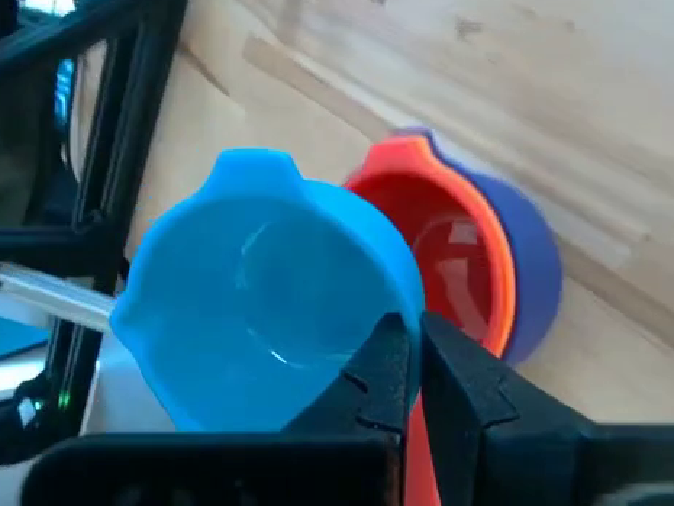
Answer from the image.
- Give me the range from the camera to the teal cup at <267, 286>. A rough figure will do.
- ~5 in
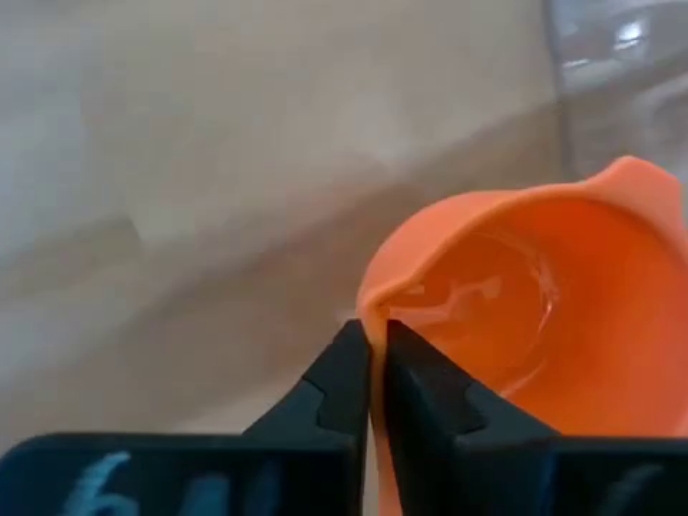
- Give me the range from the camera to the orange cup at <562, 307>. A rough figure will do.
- ~5 in
